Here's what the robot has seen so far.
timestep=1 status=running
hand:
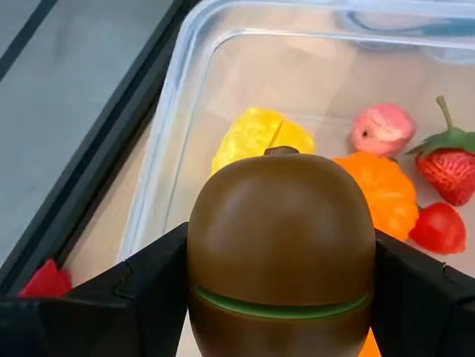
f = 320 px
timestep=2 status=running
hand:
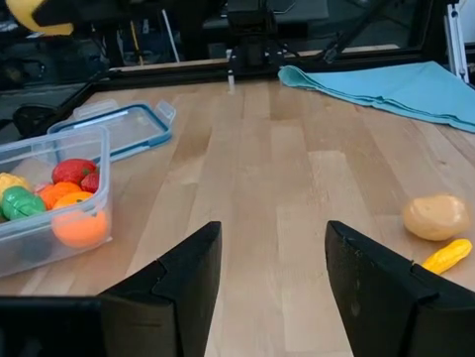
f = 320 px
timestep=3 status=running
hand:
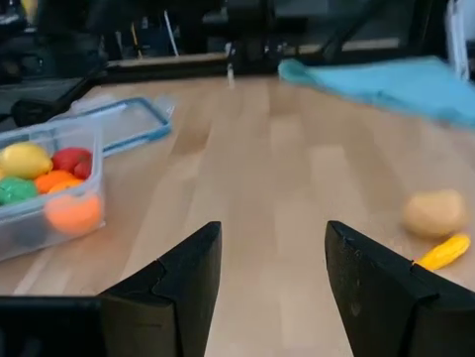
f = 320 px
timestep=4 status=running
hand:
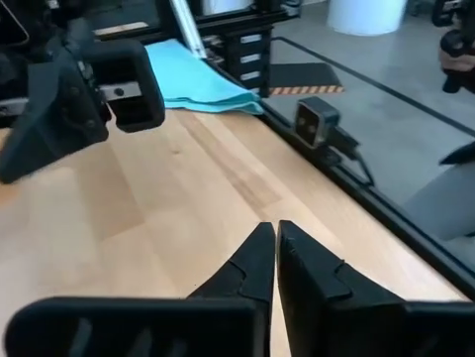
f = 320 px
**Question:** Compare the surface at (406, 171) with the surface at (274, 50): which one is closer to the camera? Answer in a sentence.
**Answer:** The surface at (406, 171) is nearer.

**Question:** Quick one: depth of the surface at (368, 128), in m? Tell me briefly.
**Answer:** Close to 1.874 meters.

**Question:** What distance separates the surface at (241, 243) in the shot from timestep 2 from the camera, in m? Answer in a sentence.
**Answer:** The depth is 0.307 meters.

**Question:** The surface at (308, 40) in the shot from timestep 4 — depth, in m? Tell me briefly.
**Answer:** Somewhere near 3.093 meters.

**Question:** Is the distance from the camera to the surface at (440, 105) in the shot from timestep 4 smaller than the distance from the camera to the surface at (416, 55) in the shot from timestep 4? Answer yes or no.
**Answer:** Yes.

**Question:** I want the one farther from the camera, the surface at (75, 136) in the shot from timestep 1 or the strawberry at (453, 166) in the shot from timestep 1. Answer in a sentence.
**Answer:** My answer is the surface at (75, 136) in the shot from timestep 1.

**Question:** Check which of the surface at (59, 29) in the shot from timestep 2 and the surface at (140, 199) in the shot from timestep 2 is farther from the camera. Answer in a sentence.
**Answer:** That's the surface at (140, 199) in the shot from timestep 2.

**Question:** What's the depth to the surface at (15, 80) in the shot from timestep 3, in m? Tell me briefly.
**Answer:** Somewhere near 3.394 meters.

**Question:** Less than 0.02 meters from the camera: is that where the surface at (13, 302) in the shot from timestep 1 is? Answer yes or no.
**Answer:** No.

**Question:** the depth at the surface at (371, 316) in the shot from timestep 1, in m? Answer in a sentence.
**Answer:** It's roughly 0.085 meters from the lens.

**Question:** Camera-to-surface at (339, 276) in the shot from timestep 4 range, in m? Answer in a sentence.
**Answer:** It's roughly 0.067 meters from the lens.

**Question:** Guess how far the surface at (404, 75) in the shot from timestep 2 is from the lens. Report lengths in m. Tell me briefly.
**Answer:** Looks like 0.581 meters.

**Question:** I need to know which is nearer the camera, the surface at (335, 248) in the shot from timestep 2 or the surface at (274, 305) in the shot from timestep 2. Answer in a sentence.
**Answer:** The surface at (335, 248) in the shot from timestep 2 is in front.

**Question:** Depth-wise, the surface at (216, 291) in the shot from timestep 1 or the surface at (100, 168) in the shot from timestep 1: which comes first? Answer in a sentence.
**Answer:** The surface at (216, 291) in the shot from timestep 1 is closer.

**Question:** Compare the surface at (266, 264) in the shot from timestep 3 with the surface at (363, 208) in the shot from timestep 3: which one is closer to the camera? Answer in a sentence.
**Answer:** The surface at (266, 264) in the shot from timestep 3 is in front.

